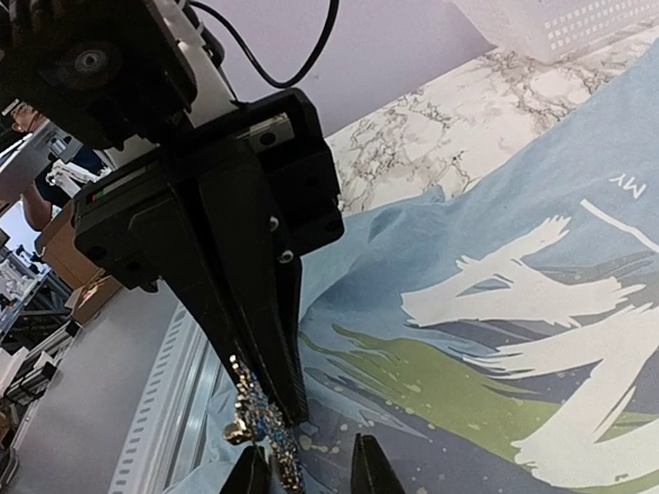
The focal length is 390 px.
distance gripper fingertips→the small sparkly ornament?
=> 19mm
